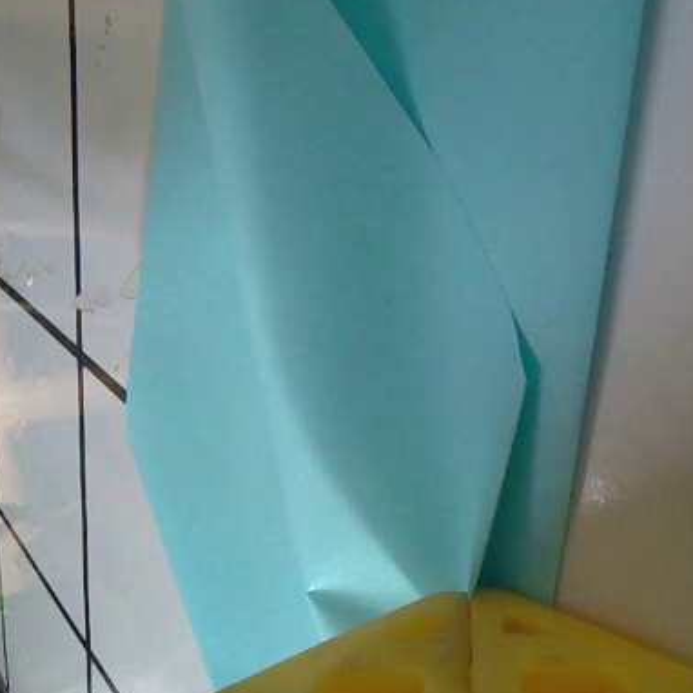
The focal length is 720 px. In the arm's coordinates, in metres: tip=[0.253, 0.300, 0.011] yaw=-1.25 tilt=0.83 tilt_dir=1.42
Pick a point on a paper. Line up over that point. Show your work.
Paper: at (345, 340)
Where the gripper would land: (483, 621)
Error right in the picture ≈ -0.014 m
Error up in the picture ≈ 0.037 m
Picture right, in the arm's axes = (cos(yaw), sin(yaw)) = (cos(-1.25), sin(-1.25)) = (0.315, -0.949)
Picture up, in the arm's axes = (-sin(yaw), cos(yaw)) = (0.949, 0.315)
Move = error right × picture right + error up × picture up = -0.014 × (0.315, -0.949) + 0.037 × (0.949, 0.315) = (0.031, 0.025) m
New position = tip + move = (0.253, 0.300) + (0.031, 0.025) = (0.284, 0.325) m
Distance to move = √(0.031² + 0.025²) = 0.040 m
Lined up already (within 0.02 m)? 0.040 ≥ 0.02, so no
